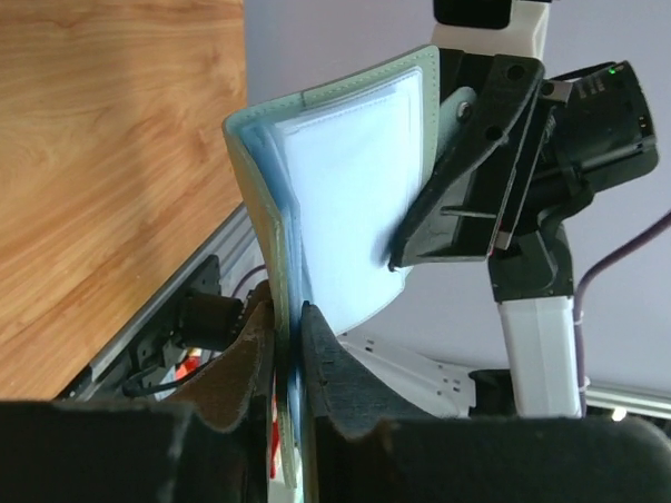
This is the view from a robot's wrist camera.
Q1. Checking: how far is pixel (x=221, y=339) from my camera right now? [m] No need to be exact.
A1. 0.51m

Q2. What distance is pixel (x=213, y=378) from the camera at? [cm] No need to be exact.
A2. 9cm

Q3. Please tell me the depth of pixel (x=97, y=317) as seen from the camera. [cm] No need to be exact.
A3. 38cm

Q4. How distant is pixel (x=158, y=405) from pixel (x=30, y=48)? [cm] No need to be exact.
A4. 33cm

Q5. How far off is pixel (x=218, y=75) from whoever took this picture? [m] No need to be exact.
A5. 0.56m

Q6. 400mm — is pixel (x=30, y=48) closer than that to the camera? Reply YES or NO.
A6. YES

